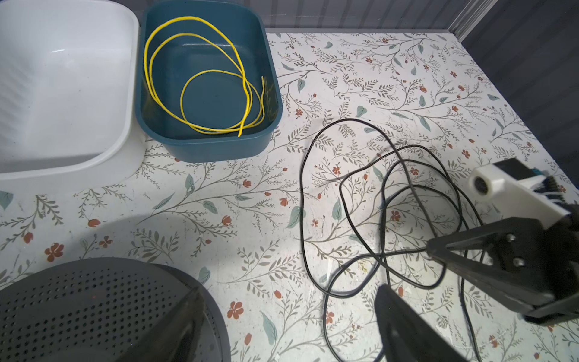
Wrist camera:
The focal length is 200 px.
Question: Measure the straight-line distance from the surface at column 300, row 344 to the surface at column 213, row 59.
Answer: 0.408 m

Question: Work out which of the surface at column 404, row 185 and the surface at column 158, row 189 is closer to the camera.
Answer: the surface at column 158, row 189

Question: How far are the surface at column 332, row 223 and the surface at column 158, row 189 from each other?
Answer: 0.229 m

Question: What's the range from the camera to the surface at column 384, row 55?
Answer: 0.452 m

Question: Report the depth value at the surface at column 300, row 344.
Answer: 0.219 m

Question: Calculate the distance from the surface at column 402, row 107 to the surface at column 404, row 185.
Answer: 0.162 m

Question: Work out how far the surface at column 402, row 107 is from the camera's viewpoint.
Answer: 0.396 m

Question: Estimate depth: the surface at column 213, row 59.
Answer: 0.350 m

